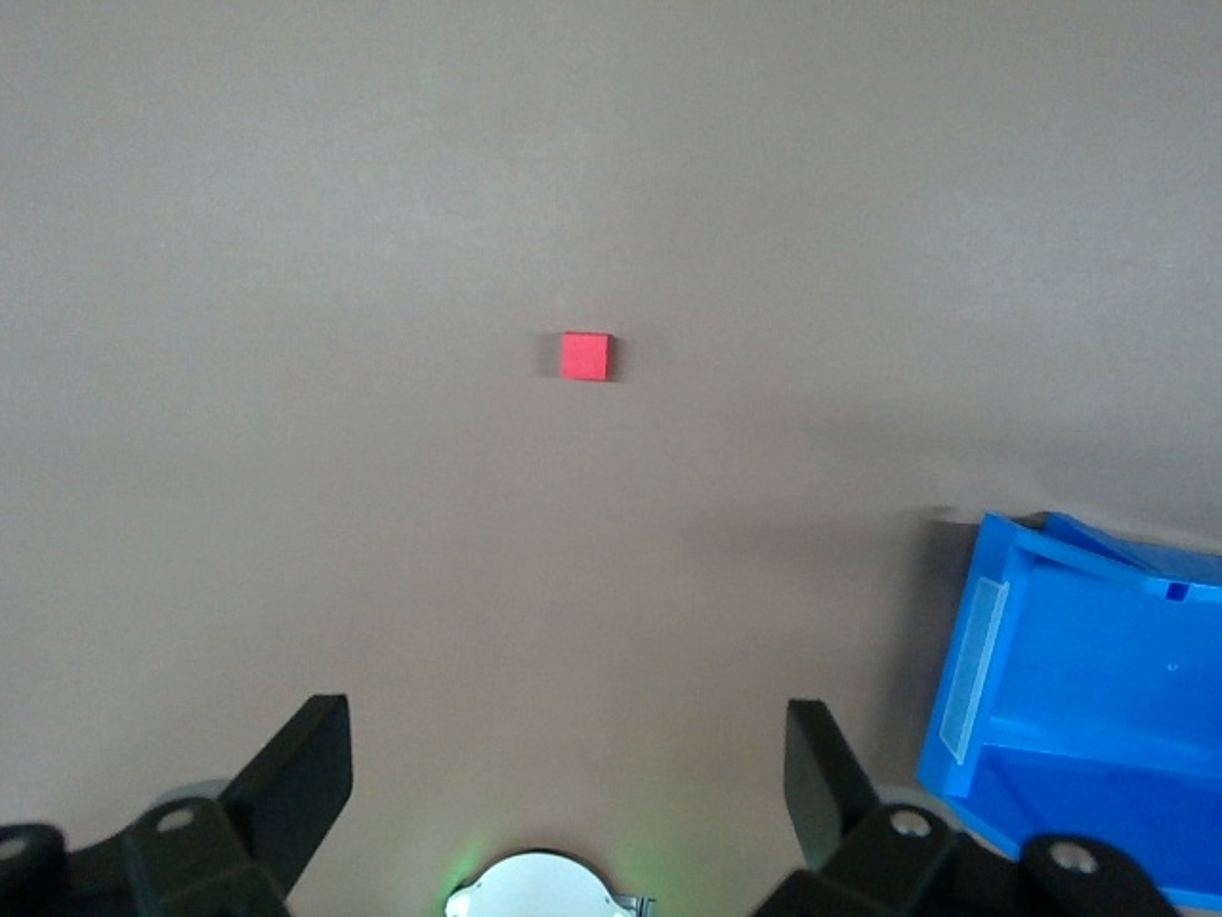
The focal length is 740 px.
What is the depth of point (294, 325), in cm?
59.6
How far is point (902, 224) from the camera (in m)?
0.554
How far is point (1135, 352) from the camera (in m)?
0.563
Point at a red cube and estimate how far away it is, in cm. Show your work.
Position in the image: (587, 356)
Endpoints: (562, 355), (610, 358)
Apparent size = sqrt((610 - 562)^2 + (358 - 355)^2) = 48 px
Actual size: about 3.7 cm
Depth = focal length * actual size / apparent size = 740 * 3.7 / 48 = 57.0 cm
